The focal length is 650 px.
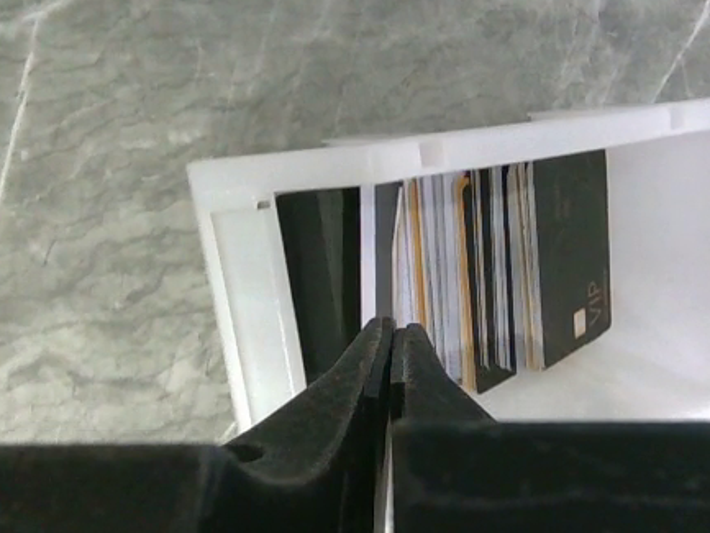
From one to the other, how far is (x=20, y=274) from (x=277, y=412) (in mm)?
153

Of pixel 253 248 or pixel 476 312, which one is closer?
pixel 253 248

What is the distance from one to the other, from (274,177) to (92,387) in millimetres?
104

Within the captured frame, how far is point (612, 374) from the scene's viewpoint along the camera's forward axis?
0.267m

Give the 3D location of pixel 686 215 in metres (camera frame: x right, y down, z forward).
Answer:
(0.125, -0.019, 0.232)

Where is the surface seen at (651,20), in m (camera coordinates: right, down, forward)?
(0.135, -0.113, 0.280)

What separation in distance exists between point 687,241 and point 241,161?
16.7 centimetres

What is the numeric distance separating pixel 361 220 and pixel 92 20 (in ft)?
0.346

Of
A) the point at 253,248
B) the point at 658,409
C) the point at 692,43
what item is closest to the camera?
the point at 253,248

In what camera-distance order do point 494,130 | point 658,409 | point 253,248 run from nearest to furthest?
point 494,130, point 253,248, point 658,409

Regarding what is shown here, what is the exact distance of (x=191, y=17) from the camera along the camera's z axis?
217mm

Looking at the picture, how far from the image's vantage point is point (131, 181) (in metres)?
0.220

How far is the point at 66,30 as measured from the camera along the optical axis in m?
0.206

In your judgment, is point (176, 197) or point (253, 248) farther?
point (176, 197)

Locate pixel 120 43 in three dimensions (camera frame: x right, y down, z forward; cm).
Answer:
(-7.4, -7.1, 21.1)

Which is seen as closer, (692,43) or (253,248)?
(253,248)

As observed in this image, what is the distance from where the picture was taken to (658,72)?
0.287 meters

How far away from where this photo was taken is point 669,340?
253mm

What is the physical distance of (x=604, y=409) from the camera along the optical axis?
0.253m

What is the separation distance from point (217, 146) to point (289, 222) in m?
0.036

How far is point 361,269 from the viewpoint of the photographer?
0.230 meters

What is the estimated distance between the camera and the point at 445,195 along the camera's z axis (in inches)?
9.28

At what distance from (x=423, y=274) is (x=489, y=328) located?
3.7 cm
